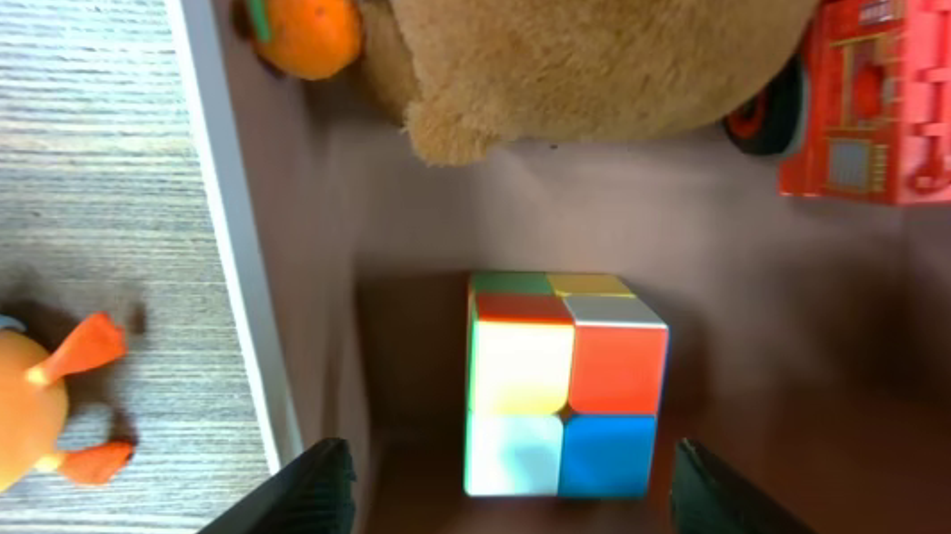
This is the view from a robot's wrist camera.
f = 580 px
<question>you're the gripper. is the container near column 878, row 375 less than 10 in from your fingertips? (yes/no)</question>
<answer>yes</answer>
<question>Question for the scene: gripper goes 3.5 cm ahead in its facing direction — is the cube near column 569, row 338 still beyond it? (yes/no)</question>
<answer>yes</answer>
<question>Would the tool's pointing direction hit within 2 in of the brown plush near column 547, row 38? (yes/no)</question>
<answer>no</answer>
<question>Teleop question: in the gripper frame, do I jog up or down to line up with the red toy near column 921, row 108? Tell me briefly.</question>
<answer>You'd move up.</answer>
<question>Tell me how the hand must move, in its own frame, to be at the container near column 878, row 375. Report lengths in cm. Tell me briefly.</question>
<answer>It's 13.4 cm right, 5.8 cm down and 10.1 cm forward.</answer>
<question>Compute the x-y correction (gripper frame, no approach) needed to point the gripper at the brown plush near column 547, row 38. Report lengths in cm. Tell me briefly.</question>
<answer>Go 0.7 cm right and 6.2 cm up.</answer>
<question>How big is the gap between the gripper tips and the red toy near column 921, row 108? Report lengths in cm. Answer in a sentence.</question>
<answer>The red toy near column 921, row 108 is located 11.3 cm from the end effector's fingertips.</answer>
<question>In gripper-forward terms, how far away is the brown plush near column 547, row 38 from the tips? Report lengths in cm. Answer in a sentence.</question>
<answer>To be level with the brown plush near column 547, row 38, the gripper must still advance 4.1 cm.</answer>
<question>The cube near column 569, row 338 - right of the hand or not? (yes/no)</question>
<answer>yes</answer>
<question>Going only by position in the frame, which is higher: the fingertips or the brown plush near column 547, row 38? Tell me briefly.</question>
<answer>In the frame, the brown plush near column 547, row 38 appears higher than the fingertips.</answer>
